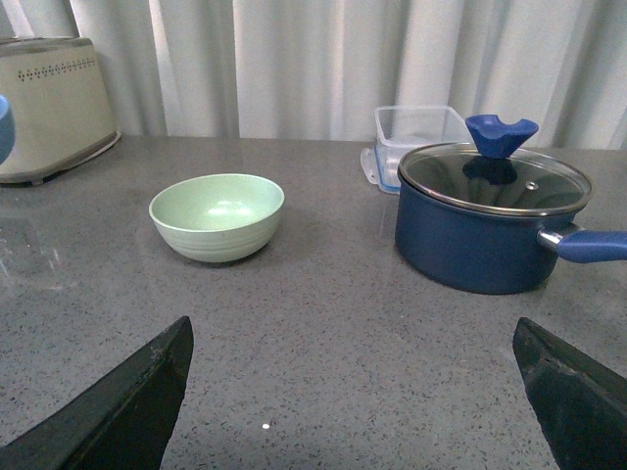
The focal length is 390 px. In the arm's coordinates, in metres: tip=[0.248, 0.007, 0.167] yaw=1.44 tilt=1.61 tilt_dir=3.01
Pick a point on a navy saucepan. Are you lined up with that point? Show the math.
Navy saucepan: at (480, 230)
Going straight down, the gripper lands: below the picture
Error right in the picture ~ 0.125 m
Error up in the picture ~ 0.206 m
Picture right, in the arm's axes = (cos(yaw), sin(yaw)) = (cos(1.44), sin(1.44)) = (0.130, 0.991)
Picture up, in the arm's axes = (-sin(yaw), cos(yaw)) = (-0.991, 0.130)
Move = error right * picture right + error up * picture up = 0.125 * (0.130, 0.991) + 0.206 * (-0.991, 0.130) = (-0.188, 0.151) m
Goal = tip + move = (0.248, 0.007) + (-0.188, 0.151) = (0.060, 0.158) m
Length of the move = sqrt((-0.188)**2 + 0.151**2) = 0.241 m
Lined up (within 0.02 m)? 0.241 >= 0.02, so no
